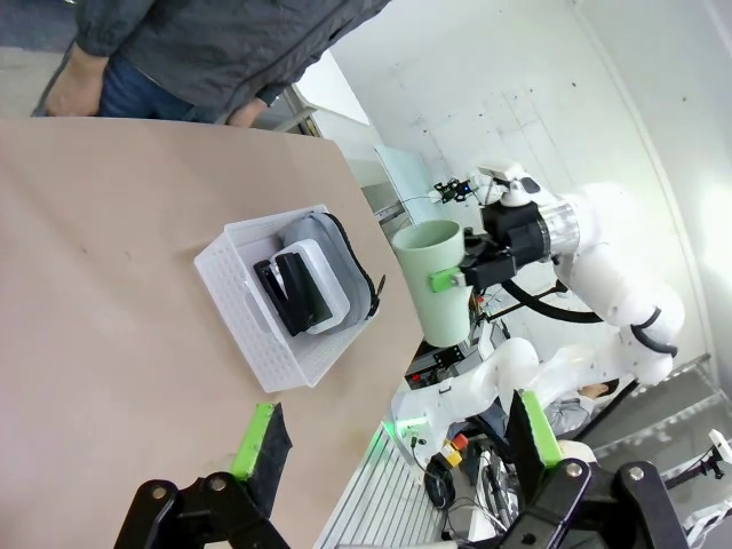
Prompt: How far does point <469, 156> lie from the point of view of this shot (m)?
Response: approx. 2.92m

Prompt: How far does point <681, 412> lie from the point of view of this shot (m)?
Response: approx. 2.46m

Prompt: How far does the basket at <235, 292> lie from the point of view of this shot (m)?
Response: approx. 0.47m

Prompt: How far does point <464, 25> lie from the point of view of this shot (m)?
Response: approx. 2.63m

Prompt: How far does point <366, 375> lie from the point of view of this shot (m)?
Response: approx. 0.74m

Prompt: How far does point <498, 493> lie from the point of view of this shot (m)?
Response: approx. 1.15m

Prompt: Along the viewing direction, how far away is point <462, 62> (m)?
Response: approx. 2.73m

